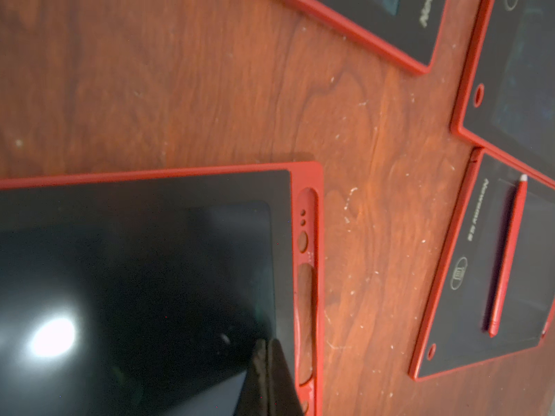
Q1. What depth would a depth sensor at the camera report for the spot at pixel (381, 349)? I need it in cm.
A1. 13.6 centimetres

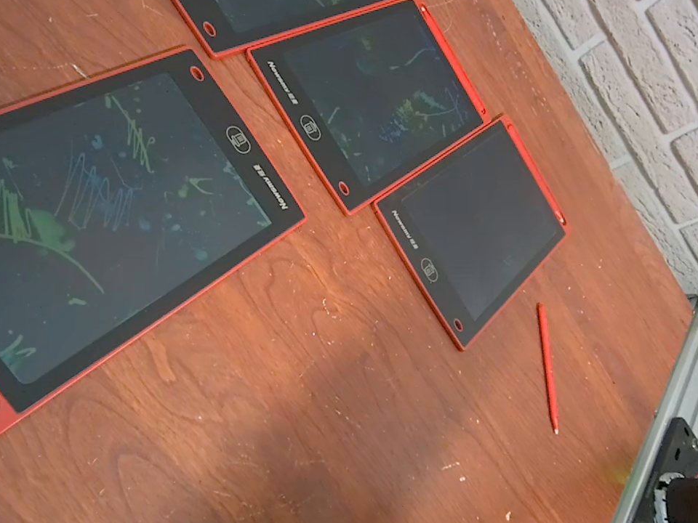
Q2. What depth would a depth sensor at the camera report for the spot at pixel (446, 387)? I need it in cm.
A2. 39.1 centimetres

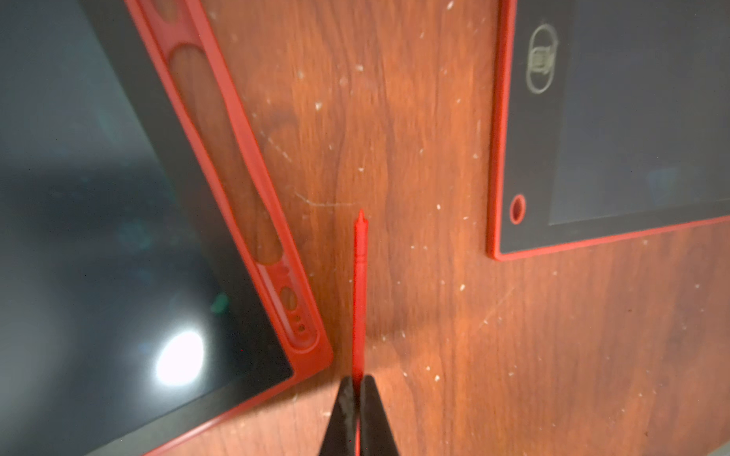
Q3. What depth would a depth sensor at the camera report for the spot at pixel (228, 421)? I need it in cm.
A3. 9.4 centimetres

